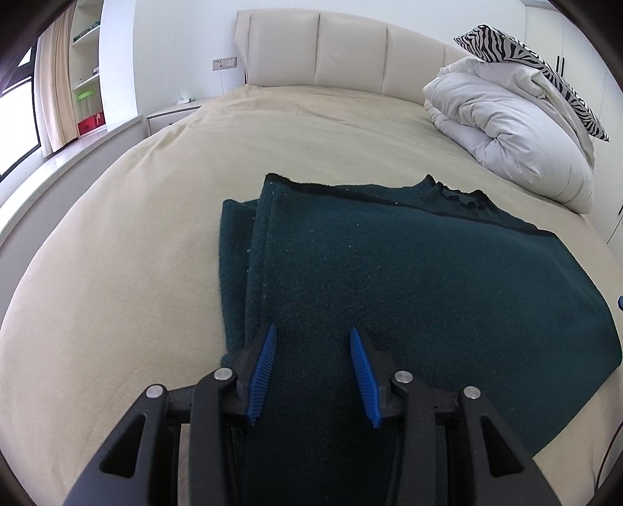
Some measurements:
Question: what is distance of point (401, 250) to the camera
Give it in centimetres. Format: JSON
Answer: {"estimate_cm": 15.1}

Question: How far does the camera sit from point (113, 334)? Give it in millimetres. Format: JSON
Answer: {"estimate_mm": 100}

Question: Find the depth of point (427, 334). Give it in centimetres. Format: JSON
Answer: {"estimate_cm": 11.4}

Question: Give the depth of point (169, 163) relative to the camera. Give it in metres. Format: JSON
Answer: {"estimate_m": 0.253}

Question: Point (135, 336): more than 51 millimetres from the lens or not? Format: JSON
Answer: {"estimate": true}

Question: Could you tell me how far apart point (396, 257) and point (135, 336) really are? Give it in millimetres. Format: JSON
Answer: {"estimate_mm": 166}

